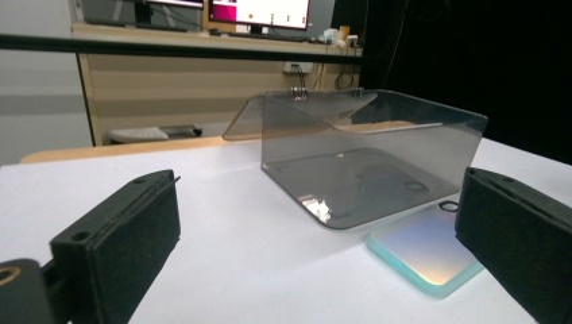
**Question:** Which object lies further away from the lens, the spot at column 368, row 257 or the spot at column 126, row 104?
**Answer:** The spot at column 126, row 104

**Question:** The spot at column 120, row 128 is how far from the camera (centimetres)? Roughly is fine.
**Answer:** About 134cm

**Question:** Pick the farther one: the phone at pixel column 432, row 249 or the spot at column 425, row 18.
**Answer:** The spot at column 425, row 18

